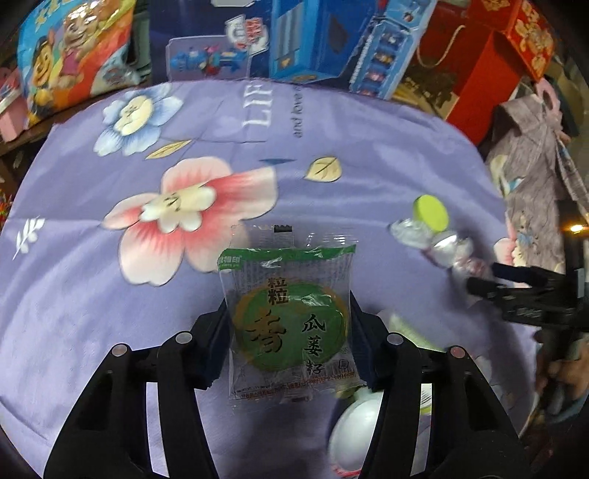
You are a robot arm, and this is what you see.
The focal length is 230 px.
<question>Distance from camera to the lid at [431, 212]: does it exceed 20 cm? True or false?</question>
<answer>true</answer>
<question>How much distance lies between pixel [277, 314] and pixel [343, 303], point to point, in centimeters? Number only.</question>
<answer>3.0</answer>
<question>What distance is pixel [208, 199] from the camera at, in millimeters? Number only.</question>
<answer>177</answer>
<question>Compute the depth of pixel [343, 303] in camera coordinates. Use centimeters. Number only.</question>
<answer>9.8</answer>
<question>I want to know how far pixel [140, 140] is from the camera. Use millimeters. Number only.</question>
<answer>230</answer>
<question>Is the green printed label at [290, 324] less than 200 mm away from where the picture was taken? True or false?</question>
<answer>true</answer>
